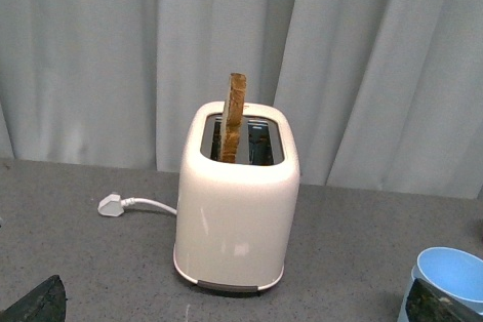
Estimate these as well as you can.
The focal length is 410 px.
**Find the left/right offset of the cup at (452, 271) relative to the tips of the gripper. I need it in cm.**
Lining my fingers up with the cup at (452, 271) takes a sideways move of 26.3 cm right.

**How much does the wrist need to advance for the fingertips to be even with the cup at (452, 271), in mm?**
In the pointing direction, the distance still to close between the jaws and the cup at (452, 271) is 264 mm.

